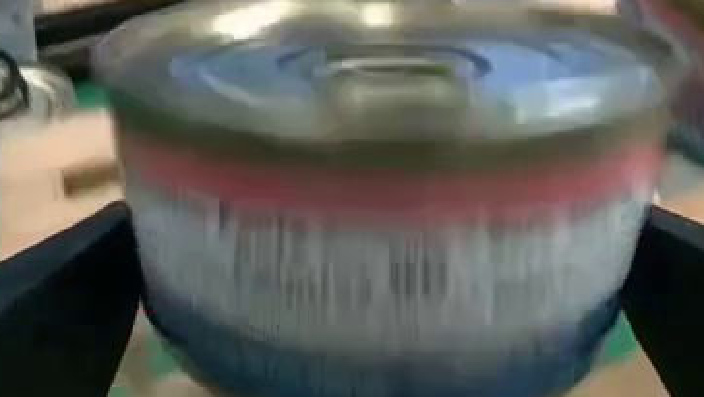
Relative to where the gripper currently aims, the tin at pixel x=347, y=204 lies 0.7 cm to the left and 2.3 cm up.
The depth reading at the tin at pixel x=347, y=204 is 6.8 cm.
